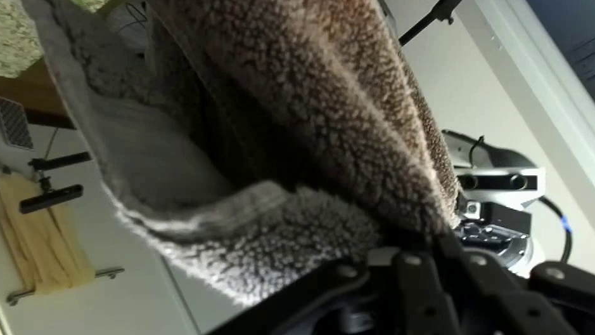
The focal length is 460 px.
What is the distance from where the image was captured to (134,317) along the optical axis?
2671 millimetres

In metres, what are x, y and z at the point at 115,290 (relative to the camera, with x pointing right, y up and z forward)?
(-1.008, -0.687, 2.668)

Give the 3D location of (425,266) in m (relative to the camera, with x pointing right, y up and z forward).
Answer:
(0.034, -0.026, 0.119)

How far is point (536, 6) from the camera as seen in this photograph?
213.4 centimetres

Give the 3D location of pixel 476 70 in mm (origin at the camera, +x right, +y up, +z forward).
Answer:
(929, 505, 2359)

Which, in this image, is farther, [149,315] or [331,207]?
[149,315]

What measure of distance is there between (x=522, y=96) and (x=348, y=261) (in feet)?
7.711

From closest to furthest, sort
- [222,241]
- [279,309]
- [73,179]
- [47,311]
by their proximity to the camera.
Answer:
1. [279,309]
2. [222,241]
3. [47,311]
4. [73,179]

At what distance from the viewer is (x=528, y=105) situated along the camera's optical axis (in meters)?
2.159

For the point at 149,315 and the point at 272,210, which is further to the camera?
the point at 149,315

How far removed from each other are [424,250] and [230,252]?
0.057 m

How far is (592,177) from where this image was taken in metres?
1.981

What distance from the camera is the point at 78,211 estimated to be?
2.743 meters

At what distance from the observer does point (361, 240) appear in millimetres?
143

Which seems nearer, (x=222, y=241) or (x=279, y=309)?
(x=279, y=309)

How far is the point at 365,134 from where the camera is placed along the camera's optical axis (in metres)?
0.137

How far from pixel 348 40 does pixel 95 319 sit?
265.3cm

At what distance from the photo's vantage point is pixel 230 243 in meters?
0.135

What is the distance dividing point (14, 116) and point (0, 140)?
0.225 m

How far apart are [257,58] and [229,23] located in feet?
0.040

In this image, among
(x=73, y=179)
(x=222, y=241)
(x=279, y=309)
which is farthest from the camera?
(x=73, y=179)

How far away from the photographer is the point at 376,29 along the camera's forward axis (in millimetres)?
151

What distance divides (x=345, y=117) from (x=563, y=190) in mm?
2325
